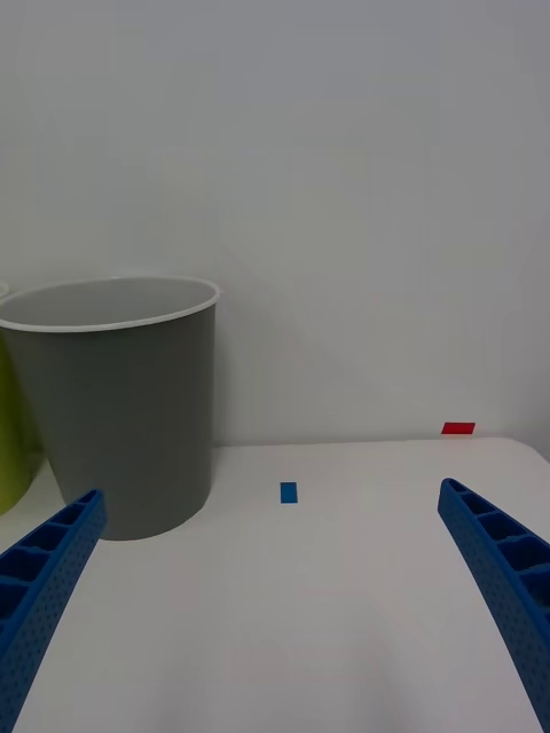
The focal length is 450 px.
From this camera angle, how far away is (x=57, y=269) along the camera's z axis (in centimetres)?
51.9

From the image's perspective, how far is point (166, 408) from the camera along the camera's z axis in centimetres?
40.2

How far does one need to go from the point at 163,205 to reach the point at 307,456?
0.35 m

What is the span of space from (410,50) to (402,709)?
0.57 m

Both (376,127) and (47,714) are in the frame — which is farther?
(376,127)

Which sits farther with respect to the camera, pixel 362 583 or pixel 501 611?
pixel 362 583

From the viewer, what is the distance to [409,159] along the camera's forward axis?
484 mm

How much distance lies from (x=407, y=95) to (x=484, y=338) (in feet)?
0.98

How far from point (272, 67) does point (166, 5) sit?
0.11 meters

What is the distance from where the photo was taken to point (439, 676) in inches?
12.59

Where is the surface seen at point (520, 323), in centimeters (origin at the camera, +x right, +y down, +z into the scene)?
(31.7, -5.9, 56.6)

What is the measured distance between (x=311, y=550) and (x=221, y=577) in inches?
3.52

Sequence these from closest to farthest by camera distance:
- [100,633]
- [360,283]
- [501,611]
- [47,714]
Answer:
[501,611] → [47,714] → [100,633] → [360,283]

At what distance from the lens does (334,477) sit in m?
0.54

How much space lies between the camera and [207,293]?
0.47 metres

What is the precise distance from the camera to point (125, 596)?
15.24 inches

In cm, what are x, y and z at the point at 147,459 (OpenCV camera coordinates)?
(-11.3, 8.3, 41.4)

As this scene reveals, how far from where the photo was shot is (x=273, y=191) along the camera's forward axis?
49.3 centimetres

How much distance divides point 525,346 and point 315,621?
43.3cm

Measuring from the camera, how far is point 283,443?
0.62 m

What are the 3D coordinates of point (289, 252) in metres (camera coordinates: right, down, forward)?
(0.022, -0.135, 0.520)

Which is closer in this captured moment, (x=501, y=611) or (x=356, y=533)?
(x=501, y=611)

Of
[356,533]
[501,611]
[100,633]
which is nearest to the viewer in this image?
[501,611]
